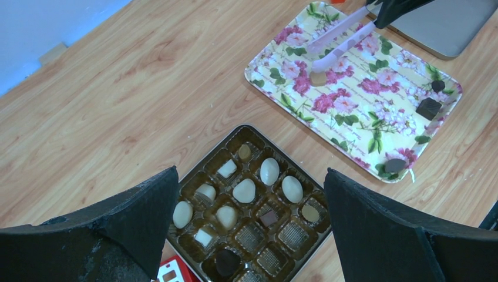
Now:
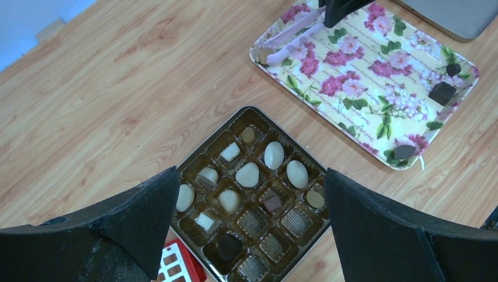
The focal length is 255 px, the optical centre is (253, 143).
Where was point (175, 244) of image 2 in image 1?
[174, 261]
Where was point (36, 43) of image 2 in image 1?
[39, 66]
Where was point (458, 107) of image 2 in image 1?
[445, 121]
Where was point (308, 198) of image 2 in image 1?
[303, 213]
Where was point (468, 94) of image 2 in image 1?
[453, 109]
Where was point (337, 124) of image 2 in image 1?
[330, 139]
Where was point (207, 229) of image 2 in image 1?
[206, 245]
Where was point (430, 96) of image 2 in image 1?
[417, 111]
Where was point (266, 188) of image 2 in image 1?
[263, 203]
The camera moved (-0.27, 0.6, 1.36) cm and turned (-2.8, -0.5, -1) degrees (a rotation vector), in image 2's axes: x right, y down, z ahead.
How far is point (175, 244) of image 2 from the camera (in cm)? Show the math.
Same point in image 1: (174, 261)
Lens distortion: small
Corrected for the turn = (174, 261) rotated by (2.8, 0.5, 1) degrees = (176, 245)
Disparity in x = 176 - 175 = 1 px, too small to triangulate
Depth ~ 31.9 cm
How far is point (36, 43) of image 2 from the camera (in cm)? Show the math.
Same point in image 1: (39, 66)
Lens distortion: small
Corrected for the turn = (39, 66) rotated by (2.8, 0.5, 1) degrees = (41, 49)
Disparity in y = 49 - 43 = 6 px, too small to triangulate
Depth ~ 45.5 cm
